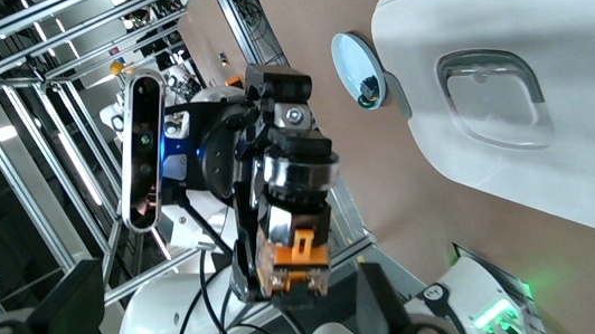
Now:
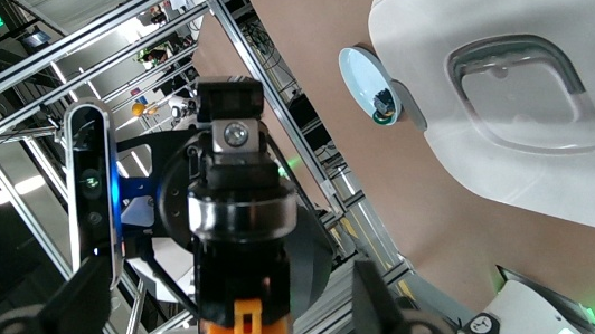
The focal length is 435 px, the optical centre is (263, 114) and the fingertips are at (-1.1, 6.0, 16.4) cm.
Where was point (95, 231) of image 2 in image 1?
[145, 180]
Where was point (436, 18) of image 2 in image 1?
[433, 25]
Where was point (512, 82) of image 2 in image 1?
[489, 87]
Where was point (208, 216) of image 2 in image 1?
[279, 170]
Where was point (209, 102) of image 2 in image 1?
[272, 88]
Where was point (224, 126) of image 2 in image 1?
[286, 108]
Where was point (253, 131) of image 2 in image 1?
[307, 114]
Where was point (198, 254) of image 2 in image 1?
[262, 198]
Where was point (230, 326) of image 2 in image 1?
[290, 246]
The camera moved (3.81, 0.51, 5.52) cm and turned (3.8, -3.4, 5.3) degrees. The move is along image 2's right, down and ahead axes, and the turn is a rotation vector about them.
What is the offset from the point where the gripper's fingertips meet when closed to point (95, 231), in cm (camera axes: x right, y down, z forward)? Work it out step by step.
In image 1: (145, 180)
Lens distortion: small
Without the rotation = (145, 180) rotated by (-3.8, 3.4, -5.3) degrees = (179, 218)
Disparity in x = 179 - 95 = 84 px
Pixels from centre = 179 - 263 = -84 px
Depth = (focal length · move right - pixels from centre · move ahead) / disparity = (435 · 3.81 - (-84) · 5.52) / 84 = (1657.35 - (-463.68)) / 84 = 2121.03 / 84 = 25.3 cm
Right of the camera = (x - centre x) · depth / focal length = (95 - 263) · 25.3 / 435 = -9.8 cm
Down from the camera = (y - centre y) · depth / focal length = (231 - 114) · 25.3 / 435 = 6.8 cm
Offset = (right, down, depth) - fingertips = (-9.8, 6.8, 25.3) - (-1.1, 6.0, 16.4) = (-8.7, 0.8, 8.9) cm
Would the fingertips close on that exact spot? no
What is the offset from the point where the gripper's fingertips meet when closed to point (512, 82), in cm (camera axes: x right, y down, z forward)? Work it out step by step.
In image 1: (489, 87)
Lens distortion: small
Without the rotation = (489, 87) rotated by (-3.8, 3.4, -5.3) degrees = (520, 93)
Disparity in y = 93 - 82 = 11 px
Pixels from centre = 93 - 114 = -21 px
Depth = (focal length · move down - pixels from centre · move ahead) / disparity = (435 · 0.51 - (-21) · 5.52) / 11 = (221.85 - (-115.92)) / 11 = 337.77 / 11 = 30.7 cm
Right of the camera ≈ 17.8 cm
Down from the camera ≈ -2.3 cm
Offset = (right, down, depth) - fingertips = (17.8, -2.3, 30.7) - (-1.1, 6.0, 16.4) = (18.9, -8.3, 14.3) cm
Would the fingertips close on that exact spot? no
